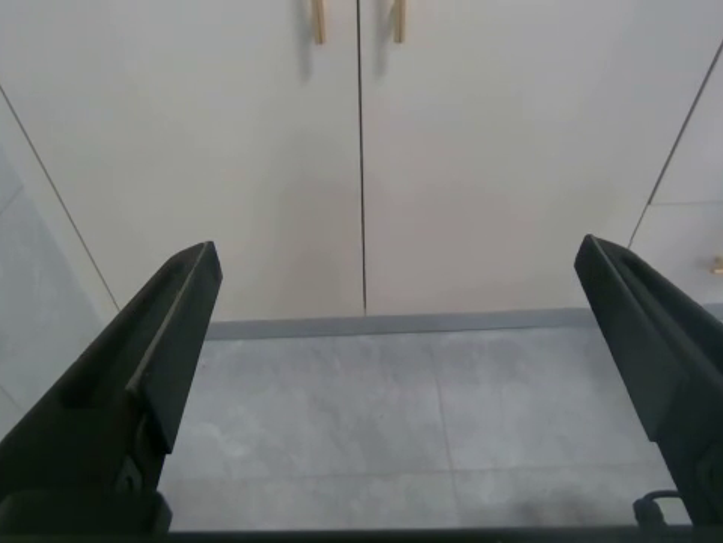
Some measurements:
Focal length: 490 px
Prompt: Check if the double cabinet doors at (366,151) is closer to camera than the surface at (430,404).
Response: Yes.

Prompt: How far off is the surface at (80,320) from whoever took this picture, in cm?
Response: Approximately 76.2cm.

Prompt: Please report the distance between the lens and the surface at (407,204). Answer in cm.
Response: Approximately 70.2cm.

